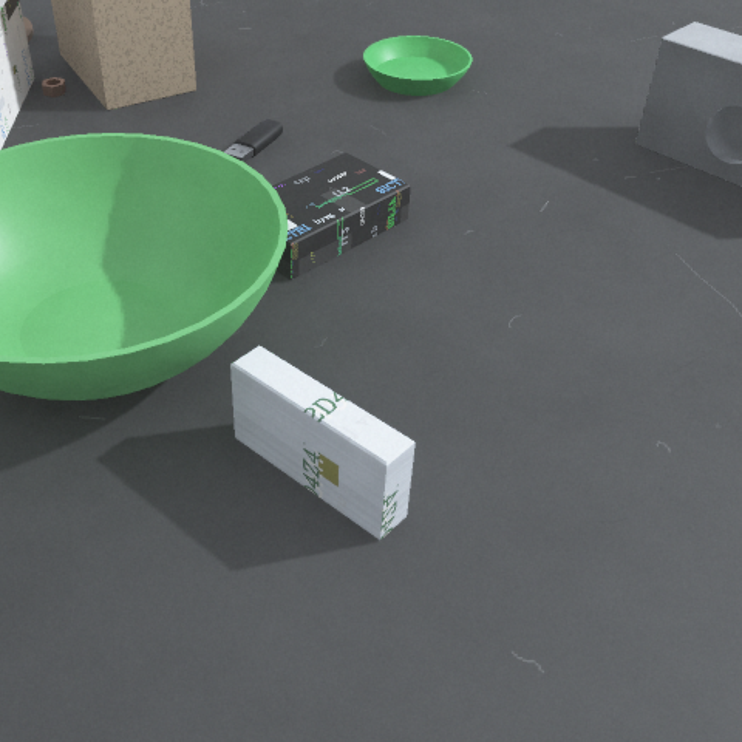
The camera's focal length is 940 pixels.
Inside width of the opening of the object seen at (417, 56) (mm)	64
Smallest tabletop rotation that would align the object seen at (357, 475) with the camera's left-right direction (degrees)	40
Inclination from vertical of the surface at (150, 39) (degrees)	0
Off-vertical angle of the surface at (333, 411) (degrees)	90
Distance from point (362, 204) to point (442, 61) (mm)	211
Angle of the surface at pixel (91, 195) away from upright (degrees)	35
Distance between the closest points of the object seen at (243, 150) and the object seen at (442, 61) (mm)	79
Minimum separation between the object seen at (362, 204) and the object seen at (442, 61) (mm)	107
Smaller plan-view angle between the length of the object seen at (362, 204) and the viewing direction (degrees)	42
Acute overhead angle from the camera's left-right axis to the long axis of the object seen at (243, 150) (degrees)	63
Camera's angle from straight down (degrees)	49
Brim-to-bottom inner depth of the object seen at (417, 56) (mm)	11
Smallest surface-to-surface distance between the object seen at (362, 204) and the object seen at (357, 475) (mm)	90
